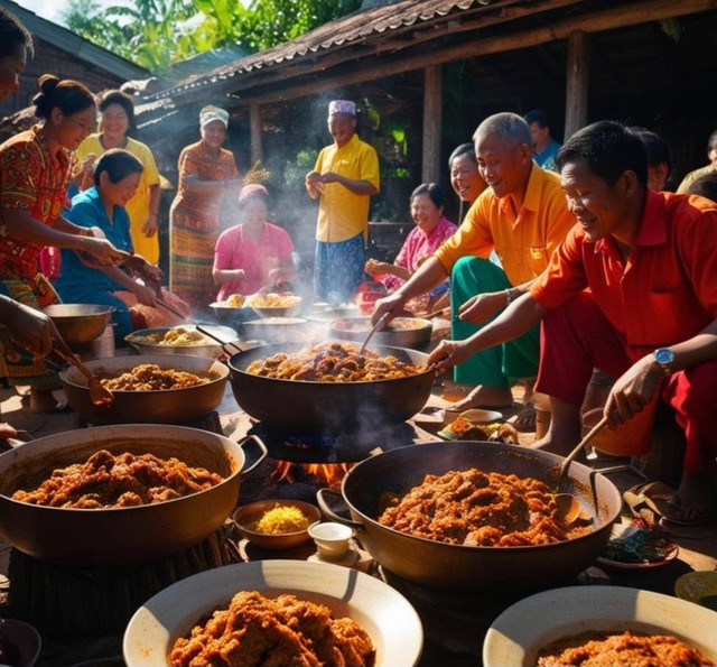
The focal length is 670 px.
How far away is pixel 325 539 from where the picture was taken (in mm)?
2492

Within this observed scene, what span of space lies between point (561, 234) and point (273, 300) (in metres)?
2.79

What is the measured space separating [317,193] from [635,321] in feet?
18.2

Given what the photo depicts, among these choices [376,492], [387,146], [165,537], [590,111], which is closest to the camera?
[165,537]

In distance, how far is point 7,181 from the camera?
420 centimetres

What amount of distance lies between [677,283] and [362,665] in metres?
2.28

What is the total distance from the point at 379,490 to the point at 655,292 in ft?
5.36

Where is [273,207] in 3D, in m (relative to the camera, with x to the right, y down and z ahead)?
(-1.69, -2.50, 13.34)

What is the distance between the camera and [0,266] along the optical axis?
441 centimetres

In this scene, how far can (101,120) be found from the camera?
7.51m

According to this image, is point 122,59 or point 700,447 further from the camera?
point 122,59

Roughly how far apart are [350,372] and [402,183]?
969cm

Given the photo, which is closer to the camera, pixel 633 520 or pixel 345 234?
pixel 633 520

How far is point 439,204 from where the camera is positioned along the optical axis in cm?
662

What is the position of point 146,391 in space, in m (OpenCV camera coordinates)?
(-0.97, 0.26, 3.04)

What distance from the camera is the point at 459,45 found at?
7.73 metres

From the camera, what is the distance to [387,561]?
6.83ft

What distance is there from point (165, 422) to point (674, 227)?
2.49 metres

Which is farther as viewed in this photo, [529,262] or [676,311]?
[529,262]

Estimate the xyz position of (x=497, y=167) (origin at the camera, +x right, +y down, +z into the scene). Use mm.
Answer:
(862, -1025, 4137)

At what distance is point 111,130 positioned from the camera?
7.39 meters

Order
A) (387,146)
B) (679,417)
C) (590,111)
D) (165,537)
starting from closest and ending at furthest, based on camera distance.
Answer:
(165,537) → (679,417) → (590,111) → (387,146)

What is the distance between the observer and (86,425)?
142 inches
